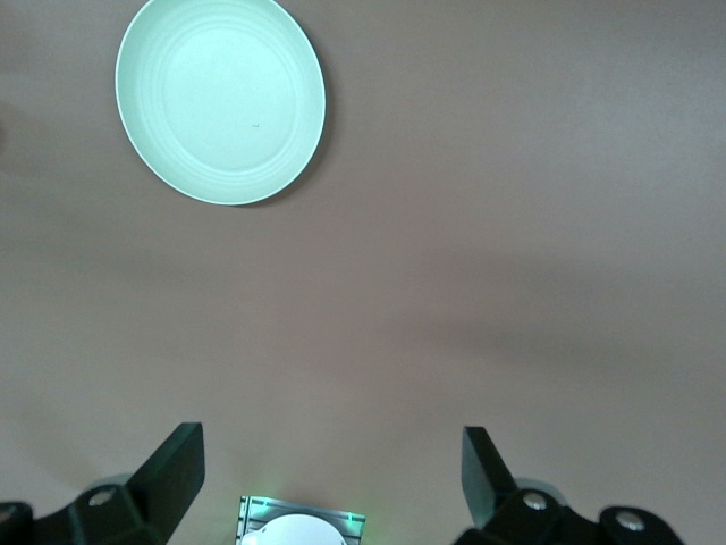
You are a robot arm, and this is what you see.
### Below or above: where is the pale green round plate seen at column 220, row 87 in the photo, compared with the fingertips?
above

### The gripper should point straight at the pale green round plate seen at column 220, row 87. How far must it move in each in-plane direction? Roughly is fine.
left by 0.15 meters and up by 0.23 meters

